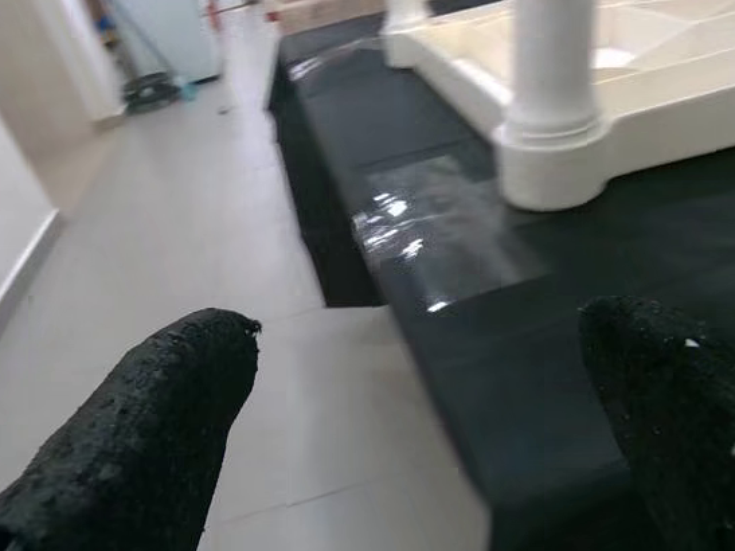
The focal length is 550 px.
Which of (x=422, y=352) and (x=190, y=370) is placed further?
(x=422, y=352)

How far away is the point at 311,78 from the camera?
560 millimetres

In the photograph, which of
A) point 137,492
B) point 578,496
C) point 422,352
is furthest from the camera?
point 422,352

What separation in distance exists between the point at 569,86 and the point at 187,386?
230 mm

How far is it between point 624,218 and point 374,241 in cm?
12.2

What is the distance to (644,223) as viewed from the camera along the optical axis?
0.824ft

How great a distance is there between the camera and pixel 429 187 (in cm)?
32.5

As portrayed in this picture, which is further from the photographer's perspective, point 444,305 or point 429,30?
point 429,30

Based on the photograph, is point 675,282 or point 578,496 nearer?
point 578,496

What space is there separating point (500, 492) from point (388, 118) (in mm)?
326

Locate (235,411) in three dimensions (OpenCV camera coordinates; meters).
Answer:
(-0.023, 0.024, 0.096)

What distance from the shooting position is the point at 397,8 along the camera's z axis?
0.50 metres

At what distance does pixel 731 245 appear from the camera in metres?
0.23

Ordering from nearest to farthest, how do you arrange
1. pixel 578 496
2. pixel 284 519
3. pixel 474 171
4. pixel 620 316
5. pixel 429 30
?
pixel 620 316 < pixel 578 496 < pixel 474 171 < pixel 429 30 < pixel 284 519

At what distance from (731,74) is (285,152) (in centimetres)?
64.9

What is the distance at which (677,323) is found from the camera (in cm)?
7.7

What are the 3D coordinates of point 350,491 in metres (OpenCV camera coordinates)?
(-0.029, 0.358, 0.917)

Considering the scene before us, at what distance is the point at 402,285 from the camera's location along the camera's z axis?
253 millimetres

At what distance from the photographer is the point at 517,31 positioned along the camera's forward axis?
9.67 inches

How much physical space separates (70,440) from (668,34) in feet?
1.46

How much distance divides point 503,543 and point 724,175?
21.8cm

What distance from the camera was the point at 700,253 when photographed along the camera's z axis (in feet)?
0.74

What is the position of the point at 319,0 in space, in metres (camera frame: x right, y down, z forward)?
(-0.094, -0.535, 1.076)
